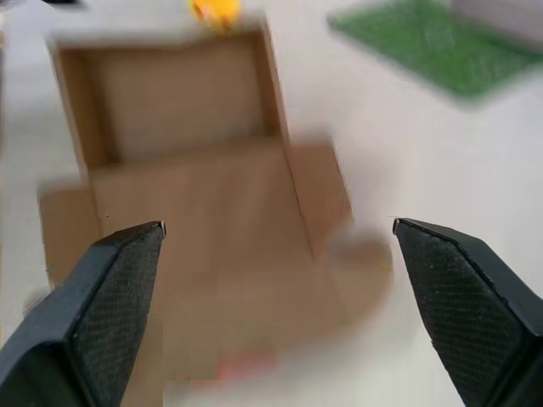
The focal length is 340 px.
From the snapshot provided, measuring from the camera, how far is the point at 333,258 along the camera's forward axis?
22.7 centimetres

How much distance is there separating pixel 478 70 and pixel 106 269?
451 millimetres

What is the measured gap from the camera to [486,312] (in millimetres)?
63

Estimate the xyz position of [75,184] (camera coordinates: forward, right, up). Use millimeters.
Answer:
(212, -123, 12)

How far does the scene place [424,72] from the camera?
14.98 inches

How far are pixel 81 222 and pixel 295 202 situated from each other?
0.450 feet

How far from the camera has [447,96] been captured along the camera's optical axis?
35.2cm

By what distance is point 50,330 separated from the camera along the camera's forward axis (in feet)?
0.179

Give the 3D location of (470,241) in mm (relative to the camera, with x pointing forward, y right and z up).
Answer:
(75, 46, -9)

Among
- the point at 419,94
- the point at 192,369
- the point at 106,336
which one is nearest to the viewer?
the point at 106,336

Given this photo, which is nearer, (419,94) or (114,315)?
(114,315)

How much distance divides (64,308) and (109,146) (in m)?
0.226

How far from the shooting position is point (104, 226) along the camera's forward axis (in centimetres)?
20.8

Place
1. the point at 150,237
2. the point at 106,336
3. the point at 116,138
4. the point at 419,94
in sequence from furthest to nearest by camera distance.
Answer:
the point at 419,94 → the point at 116,138 → the point at 150,237 → the point at 106,336

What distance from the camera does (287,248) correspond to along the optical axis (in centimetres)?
22.9

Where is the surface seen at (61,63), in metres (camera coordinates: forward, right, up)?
(0.218, -0.136, 0.093)

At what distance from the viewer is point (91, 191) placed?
213mm

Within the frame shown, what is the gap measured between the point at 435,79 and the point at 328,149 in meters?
0.234

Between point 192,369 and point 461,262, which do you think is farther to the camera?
point 192,369

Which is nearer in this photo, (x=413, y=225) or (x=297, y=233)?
(x=413, y=225)

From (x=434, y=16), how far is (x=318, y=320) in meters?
0.477

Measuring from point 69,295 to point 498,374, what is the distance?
80 millimetres

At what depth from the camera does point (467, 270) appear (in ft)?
0.224
